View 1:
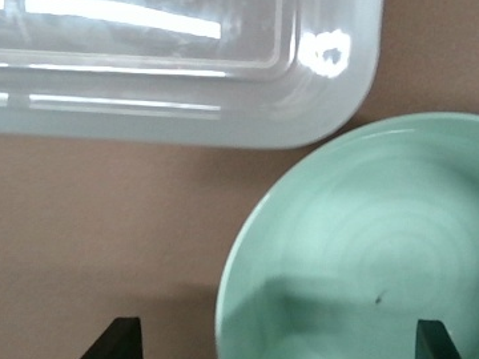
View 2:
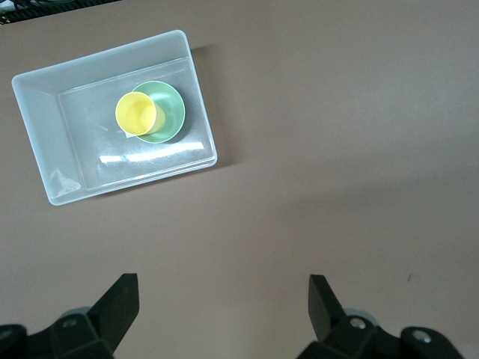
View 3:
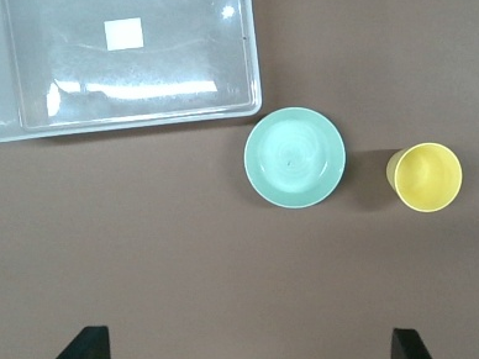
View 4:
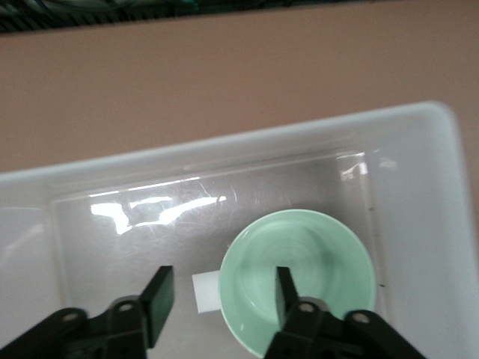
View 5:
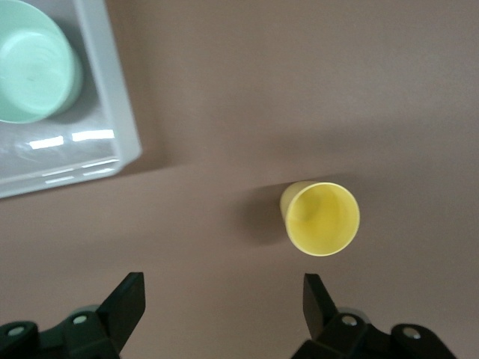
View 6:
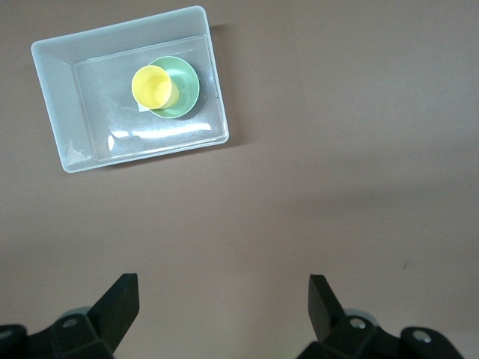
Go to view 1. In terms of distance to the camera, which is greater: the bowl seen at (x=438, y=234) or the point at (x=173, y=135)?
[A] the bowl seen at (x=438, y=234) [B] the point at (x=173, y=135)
[A] the bowl seen at (x=438, y=234)
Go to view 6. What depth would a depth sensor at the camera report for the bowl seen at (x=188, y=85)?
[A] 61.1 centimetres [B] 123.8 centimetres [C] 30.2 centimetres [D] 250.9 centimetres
[A] 61.1 centimetres
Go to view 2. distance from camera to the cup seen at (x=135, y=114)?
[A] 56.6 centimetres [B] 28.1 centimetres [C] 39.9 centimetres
[A] 56.6 centimetres
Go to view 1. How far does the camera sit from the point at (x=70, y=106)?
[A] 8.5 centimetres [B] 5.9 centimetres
[A] 8.5 centimetres
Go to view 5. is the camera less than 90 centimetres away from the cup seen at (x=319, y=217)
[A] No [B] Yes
[B] Yes
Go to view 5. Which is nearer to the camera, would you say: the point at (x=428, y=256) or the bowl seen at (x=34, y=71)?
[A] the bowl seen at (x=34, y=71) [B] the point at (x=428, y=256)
[A] the bowl seen at (x=34, y=71)
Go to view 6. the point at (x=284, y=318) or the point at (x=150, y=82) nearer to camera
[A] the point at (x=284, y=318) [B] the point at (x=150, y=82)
[B] the point at (x=150, y=82)
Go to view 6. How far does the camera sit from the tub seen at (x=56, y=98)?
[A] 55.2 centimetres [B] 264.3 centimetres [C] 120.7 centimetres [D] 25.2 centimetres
[A] 55.2 centimetres
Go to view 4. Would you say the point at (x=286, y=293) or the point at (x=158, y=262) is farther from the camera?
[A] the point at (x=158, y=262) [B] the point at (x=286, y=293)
[A] the point at (x=158, y=262)
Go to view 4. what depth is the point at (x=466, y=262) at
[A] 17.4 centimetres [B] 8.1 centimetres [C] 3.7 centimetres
[A] 17.4 centimetres
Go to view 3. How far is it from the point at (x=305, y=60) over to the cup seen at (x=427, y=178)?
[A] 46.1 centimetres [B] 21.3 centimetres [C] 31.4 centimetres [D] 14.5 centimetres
[B] 21.3 centimetres
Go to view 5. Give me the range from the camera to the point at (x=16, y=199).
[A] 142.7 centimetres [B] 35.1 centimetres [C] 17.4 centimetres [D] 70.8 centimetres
[B] 35.1 centimetres
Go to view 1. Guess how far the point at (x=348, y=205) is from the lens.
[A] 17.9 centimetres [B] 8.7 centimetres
[A] 17.9 centimetres
